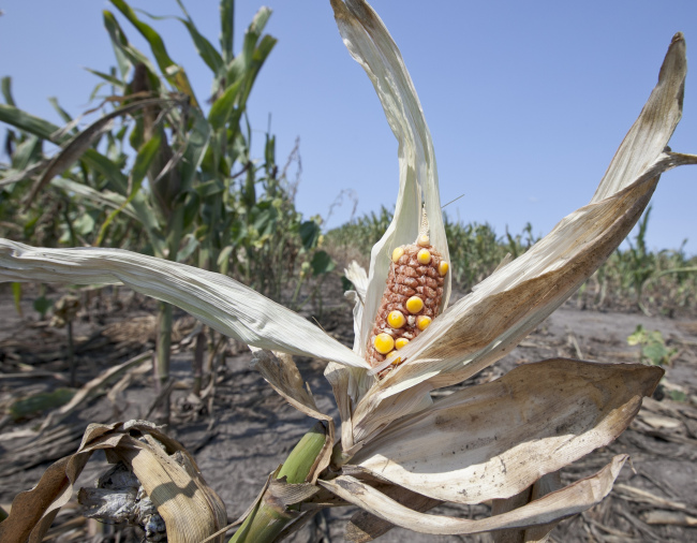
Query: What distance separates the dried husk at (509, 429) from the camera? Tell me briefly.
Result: Roughly 30.5 cm.
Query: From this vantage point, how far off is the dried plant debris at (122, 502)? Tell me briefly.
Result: It's about 28.5 cm away.
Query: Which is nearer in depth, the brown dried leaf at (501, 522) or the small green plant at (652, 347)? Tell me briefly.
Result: The brown dried leaf is closest.
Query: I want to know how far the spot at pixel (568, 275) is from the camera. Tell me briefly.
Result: Around 29.0 cm.
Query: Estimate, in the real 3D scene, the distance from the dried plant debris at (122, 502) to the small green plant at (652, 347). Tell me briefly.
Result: The distance is about 150.6 cm.
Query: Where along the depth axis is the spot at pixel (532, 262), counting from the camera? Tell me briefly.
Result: I'd say 31.2 cm.
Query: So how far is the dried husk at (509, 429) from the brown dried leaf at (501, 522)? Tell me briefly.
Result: Straight line: 6.7 cm.
